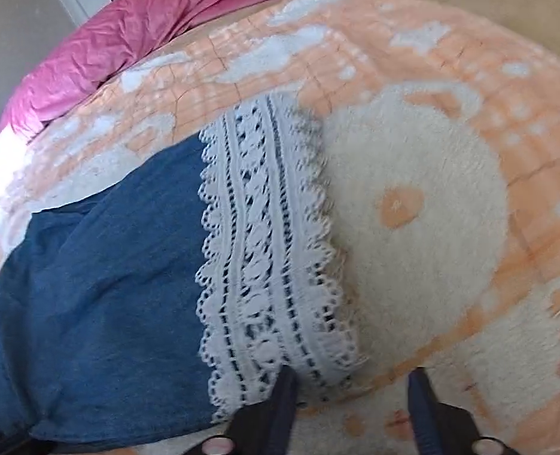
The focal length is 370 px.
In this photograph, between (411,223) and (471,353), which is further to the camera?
(411,223)

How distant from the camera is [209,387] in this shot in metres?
0.148

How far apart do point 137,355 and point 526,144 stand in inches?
9.45

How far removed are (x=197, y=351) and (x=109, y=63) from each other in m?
0.950

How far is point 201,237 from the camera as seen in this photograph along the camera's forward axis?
0.199 m

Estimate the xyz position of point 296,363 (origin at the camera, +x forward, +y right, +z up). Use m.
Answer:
(0.133, 0.005, -0.052)

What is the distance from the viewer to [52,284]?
260mm

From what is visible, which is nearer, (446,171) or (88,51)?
(446,171)

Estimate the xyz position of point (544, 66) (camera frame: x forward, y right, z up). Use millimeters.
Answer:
(210, 192, 137)

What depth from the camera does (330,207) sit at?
18.9cm

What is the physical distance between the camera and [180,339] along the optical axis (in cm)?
16.8

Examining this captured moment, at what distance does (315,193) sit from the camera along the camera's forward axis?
0.180 metres

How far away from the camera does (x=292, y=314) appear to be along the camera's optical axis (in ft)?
0.466

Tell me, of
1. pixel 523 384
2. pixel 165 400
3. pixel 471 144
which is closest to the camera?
pixel 523 384

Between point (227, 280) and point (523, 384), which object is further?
point (227, 280)

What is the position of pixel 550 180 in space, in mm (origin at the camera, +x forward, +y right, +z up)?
(146, 131, 29)

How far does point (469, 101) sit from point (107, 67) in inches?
37.02

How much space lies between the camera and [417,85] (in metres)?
0.246

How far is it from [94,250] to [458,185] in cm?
23.4

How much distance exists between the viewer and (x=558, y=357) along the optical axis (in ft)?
0.348

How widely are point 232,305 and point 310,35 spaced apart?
0.362m

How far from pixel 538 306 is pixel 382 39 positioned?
1.003 feet

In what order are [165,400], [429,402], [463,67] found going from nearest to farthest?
[429,402] < [165,400] < [463,67]
